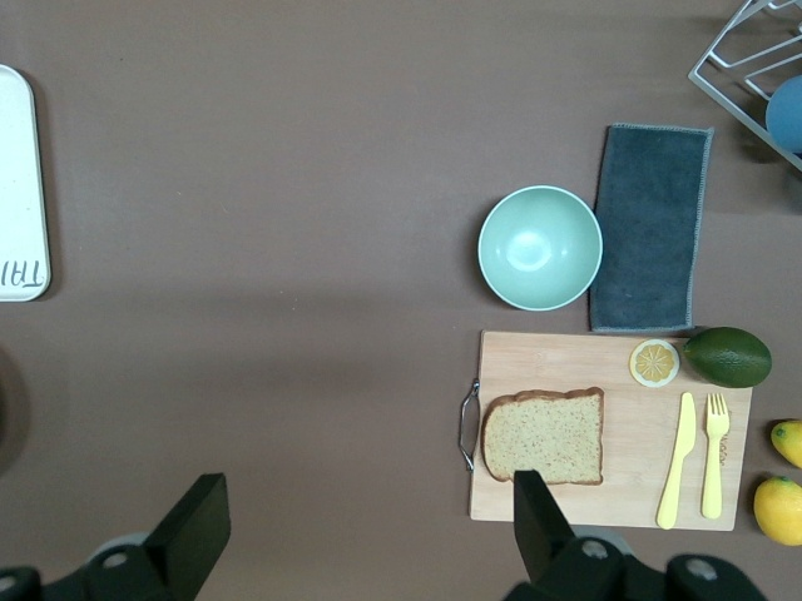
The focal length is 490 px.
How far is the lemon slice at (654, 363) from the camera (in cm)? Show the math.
Physical size ≈ 5.8 cm
Edge pixels: (629, 363), (678, 363)
Size in the image = 678 - 629 = 49 px
Depth = focal length · physical size / size in the image = 490 · 5.8 / 49 = 58.0 cm
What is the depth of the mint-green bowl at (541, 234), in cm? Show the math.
Physical size ≈ 13.5 cm
Edge pixels: (540, 185), (540, 309)
Size in the image = 309 - 185 = 124 px
Depth = focal length · physical size / size in the image = 490 · 13.5 / 124 = 53.3 cm
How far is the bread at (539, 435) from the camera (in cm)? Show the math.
Physical size ≈ 14.5 cm
Edge pixels: (481, 435), (600, 435)
Size in the image = 600 - 481 = 119 px
Depth = focal length · physical size / size in the image = 490 · 14.5 / 119 = 59.7 cm
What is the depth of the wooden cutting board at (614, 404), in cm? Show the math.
Physical size ≈ 23.7 cm
Edge pixels: (609, 525), (617, 336)
Size in the image = √((617 - 609)² + (525 - 336)²) = 189 px
Depth = focal length · physical size / size in the image = 490 · 23.7 / 189 = 61.4 cm
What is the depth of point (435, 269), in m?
0.571
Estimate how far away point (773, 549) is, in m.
0.605
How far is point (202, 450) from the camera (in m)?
0.595
